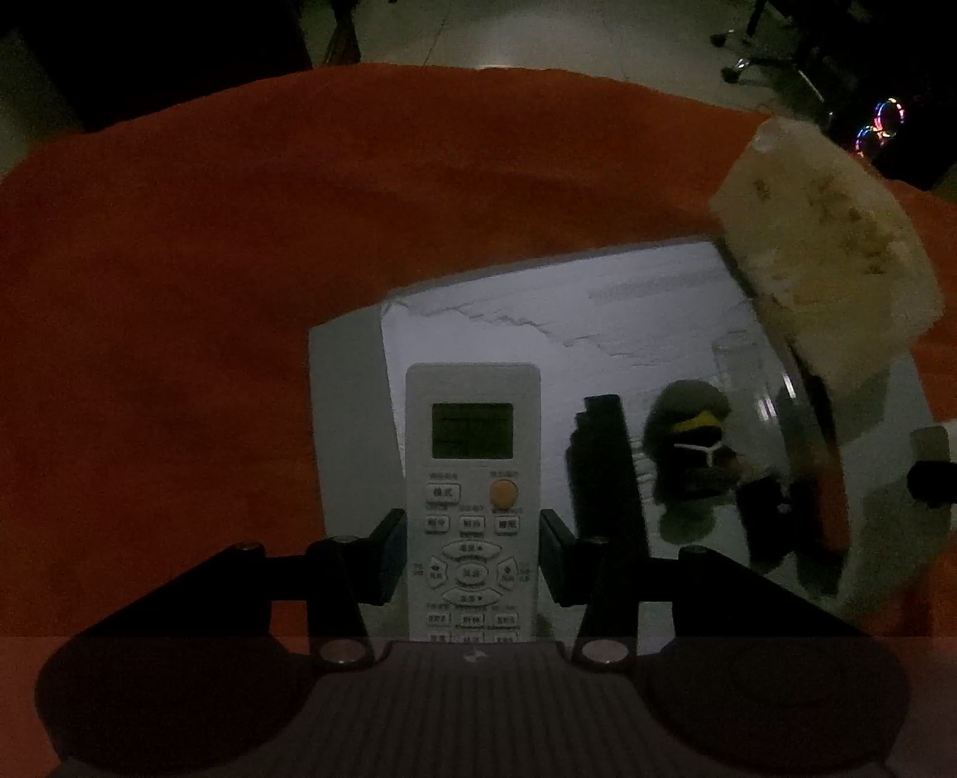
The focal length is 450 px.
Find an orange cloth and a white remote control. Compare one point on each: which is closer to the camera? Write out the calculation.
Orange cloth: at (210, 300), depth ≈ 25.5 cm
White remote control: at (473, 503), depth ≈ 13.2 cm
Compare the depths: 13.2 < 25.5
Answer: white remote control
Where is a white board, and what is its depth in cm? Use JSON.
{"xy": [539, 336], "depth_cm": 23.3}
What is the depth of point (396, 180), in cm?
27.7
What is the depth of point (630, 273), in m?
0.24
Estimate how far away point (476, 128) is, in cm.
29.1
